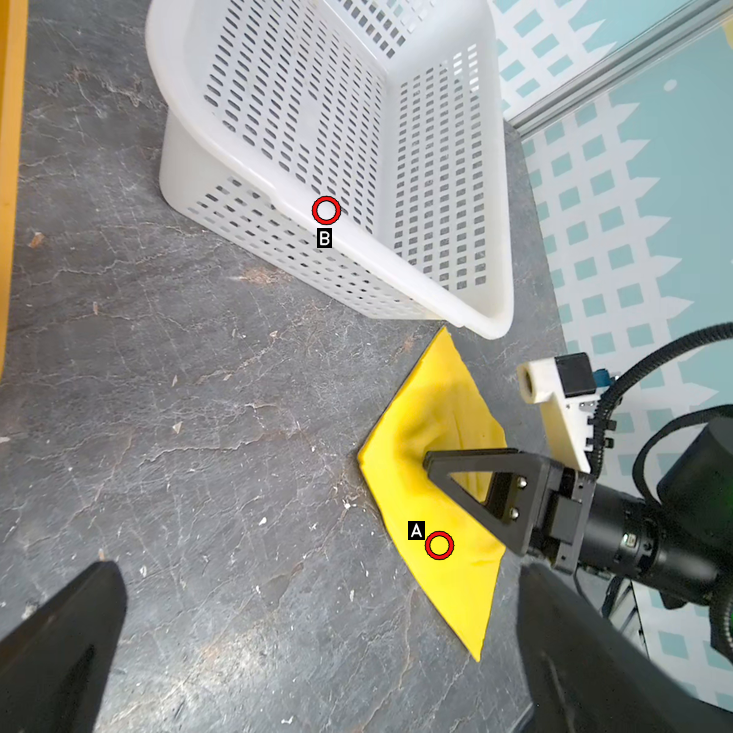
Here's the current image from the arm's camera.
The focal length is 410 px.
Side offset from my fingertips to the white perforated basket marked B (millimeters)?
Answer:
right 7 mm
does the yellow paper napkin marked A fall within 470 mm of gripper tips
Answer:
yes
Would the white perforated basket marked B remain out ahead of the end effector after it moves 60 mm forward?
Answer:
yes
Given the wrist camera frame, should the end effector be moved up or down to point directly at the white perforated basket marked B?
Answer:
up
